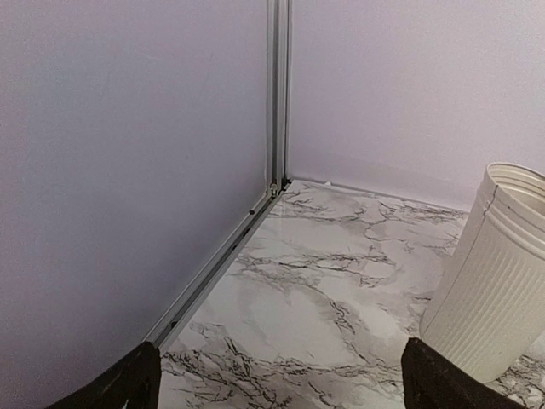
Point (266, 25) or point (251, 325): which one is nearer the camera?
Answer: Point (251, 325).
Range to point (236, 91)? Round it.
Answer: About 36 cm.
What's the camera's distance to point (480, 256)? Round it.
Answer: About 15 cm.
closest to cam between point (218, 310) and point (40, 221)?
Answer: Point (40, 221).
